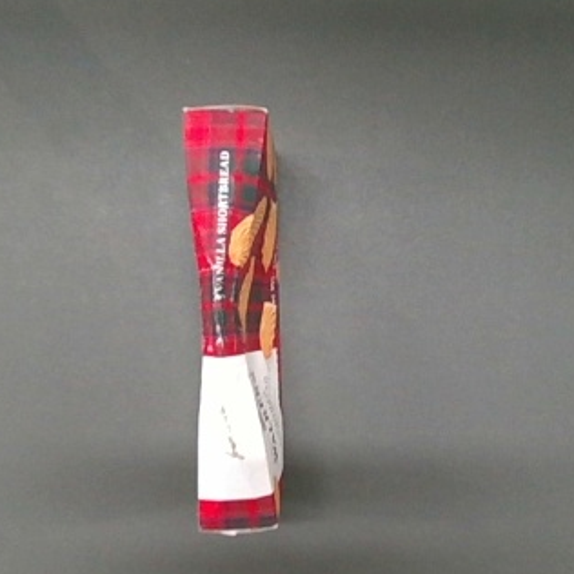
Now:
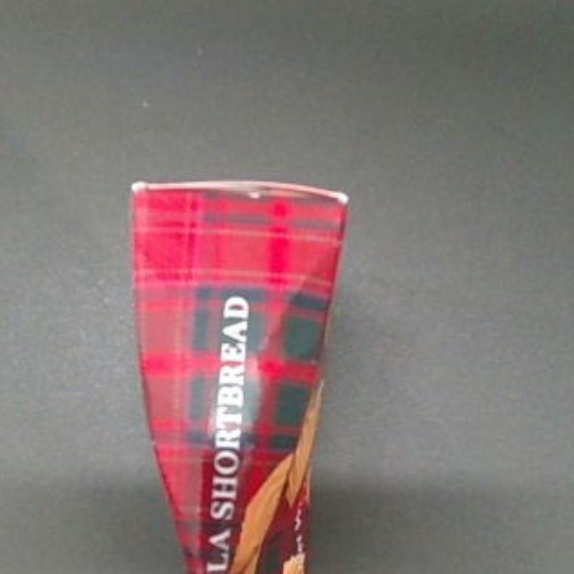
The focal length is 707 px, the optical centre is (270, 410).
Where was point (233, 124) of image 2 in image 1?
[236, 70]
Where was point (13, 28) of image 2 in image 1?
[113, 20]
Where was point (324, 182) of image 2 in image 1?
[287, 101]
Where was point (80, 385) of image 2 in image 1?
[160, 220]
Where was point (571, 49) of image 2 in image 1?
[426, 17]
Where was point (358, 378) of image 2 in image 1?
[309, 211]
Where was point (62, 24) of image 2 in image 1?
[140, 16]
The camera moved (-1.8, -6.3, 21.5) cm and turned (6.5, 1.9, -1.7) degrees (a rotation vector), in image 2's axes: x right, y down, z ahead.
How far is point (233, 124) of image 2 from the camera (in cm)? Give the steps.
Match in image 1: (236, 70)
Lens distortion: small
Without the rotation = (236, 70) rotated by (-6.5, -1.9, 1.7) degrees = (223, 162)
Parallax in y = 162 - 124 = 38 px
Pixels from centre = 162 - 410 = -248 px
Depth = (focal length * move down - pixels from centre * move ahead) / parallax = (707 * (-6.3) - (-248) * 21.5) / 38 = (-4454.1 - (-5332)) / 38 = 877.9 / 38 = 23.1 cm
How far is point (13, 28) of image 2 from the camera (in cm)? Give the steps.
Match in image 1: (113, 20)
Lens distortion: small
Without the rotation = (113, 20) rotated by (-6.5, -1.9, 1.7) degrees = (107, 112)
Parallax in x = 107 - 13 = 94 px
Pixels from centre = 107 - 270 = -163 px
Depth = (focal length * move right - pixels from centre * move ahead) / parallax = (707 * (-1.8) - (-163) * 21.5) / 94 = (-1272.6 - (-3504.5)) / 94 = 2231.9 / 94 = 23.7 cm
